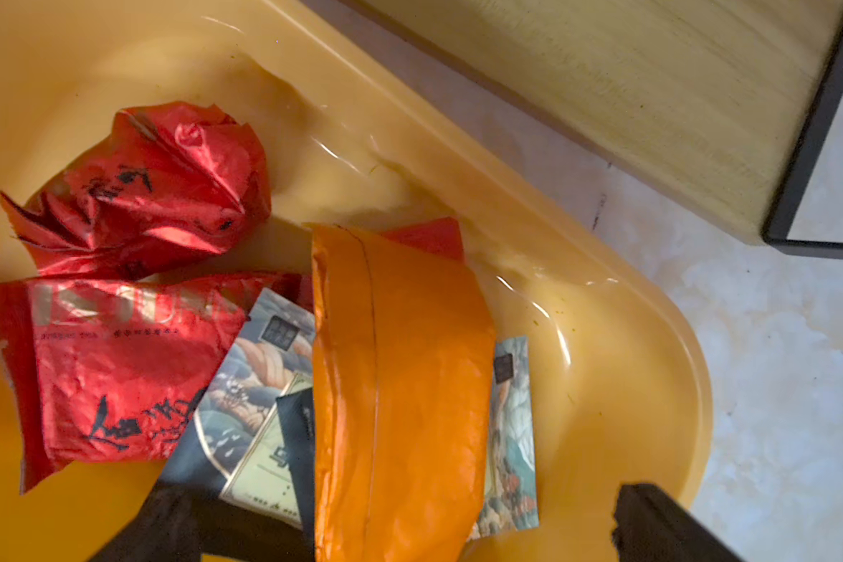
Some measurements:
From the camera's view, which of left or right makes the statement 'the red sachet @ <152, 203> lies to the ___ of the orange sachet @ <406, 326>' true?
A: left B: right
Answer:
A
If a box is put right beside the orange sachet @ <406, 326> on its right-hand side in the picture, is it horizontally closer to the red sachet @ <152, 203> than the orange sachet @ <406, 326> is?
A: yes B: no
Answer:
B
A horizontal line sweeps up the photo from the bottom edge. Which of the red sachet @ <152, 203> or the orange sachet @ <406, 326> does it touch first?
A: the red sachet B: the orange sachet
Answer:
B
